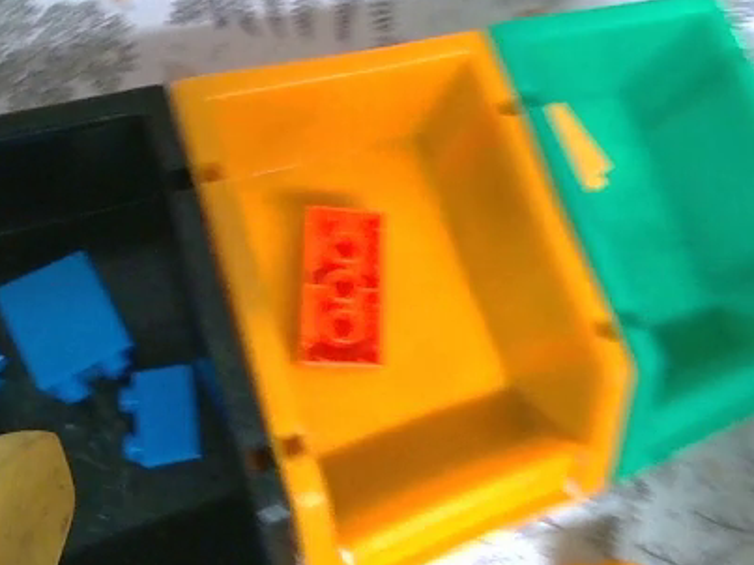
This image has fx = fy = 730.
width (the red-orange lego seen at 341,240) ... 3.0 centimetres.
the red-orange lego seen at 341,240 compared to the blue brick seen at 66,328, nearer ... The blue brick.
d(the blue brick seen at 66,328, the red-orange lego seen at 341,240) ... 10.5 centimetres.
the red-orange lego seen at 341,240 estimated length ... 6.3 centimetres.
